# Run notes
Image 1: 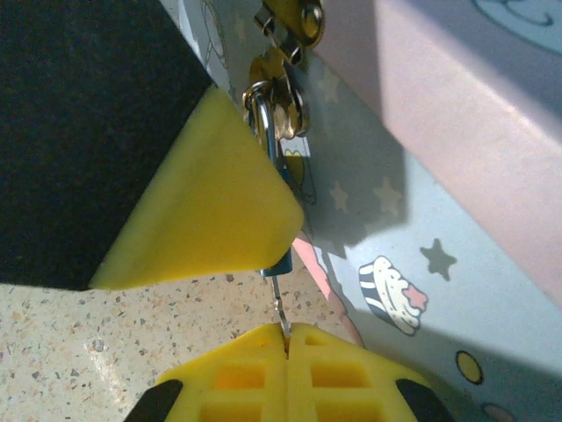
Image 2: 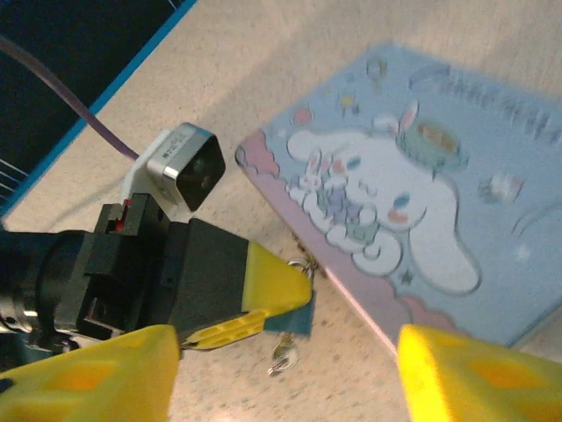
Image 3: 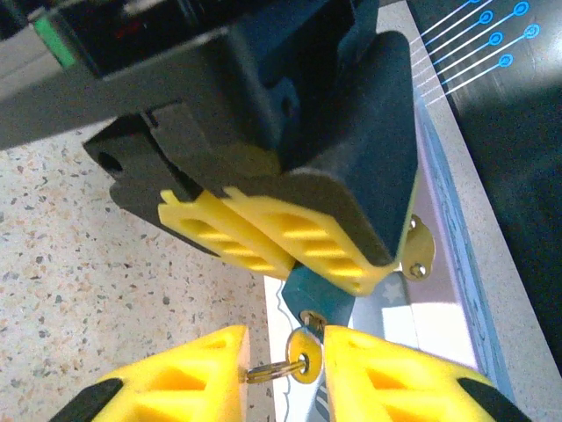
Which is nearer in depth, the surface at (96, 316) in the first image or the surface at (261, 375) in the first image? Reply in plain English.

The surface at (261, 375) in the first image sits closer.

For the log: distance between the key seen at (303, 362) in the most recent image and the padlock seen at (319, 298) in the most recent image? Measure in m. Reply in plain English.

Roughly 0.017 m in a straight line.

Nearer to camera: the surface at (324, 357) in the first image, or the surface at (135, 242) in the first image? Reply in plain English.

The surface at (135, 242) in the first image is closest.

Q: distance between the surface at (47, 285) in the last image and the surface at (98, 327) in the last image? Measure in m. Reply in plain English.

Best guess: 0.024 m.

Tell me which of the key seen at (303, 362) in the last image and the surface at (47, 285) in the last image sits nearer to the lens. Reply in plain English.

The key seen at (303, 362) in the last image is nearer.

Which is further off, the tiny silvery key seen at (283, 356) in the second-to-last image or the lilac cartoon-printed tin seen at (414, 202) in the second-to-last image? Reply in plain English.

The tiny silvery key is the farther one.

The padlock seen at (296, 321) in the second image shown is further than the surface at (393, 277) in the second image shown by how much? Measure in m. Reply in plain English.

Depth difference is 0.024 m.

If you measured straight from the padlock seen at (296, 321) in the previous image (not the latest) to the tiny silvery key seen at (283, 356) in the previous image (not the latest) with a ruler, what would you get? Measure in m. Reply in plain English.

Just about 0.073 m.

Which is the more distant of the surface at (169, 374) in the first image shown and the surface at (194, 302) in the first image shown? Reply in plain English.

The surface at (194, 302) in the first image shown, it's more distant.

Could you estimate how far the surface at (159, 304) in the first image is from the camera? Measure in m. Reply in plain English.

It's roughly 0.150 m from the lens.

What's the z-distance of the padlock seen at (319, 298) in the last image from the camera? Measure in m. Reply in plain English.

It's 0.092 m away.

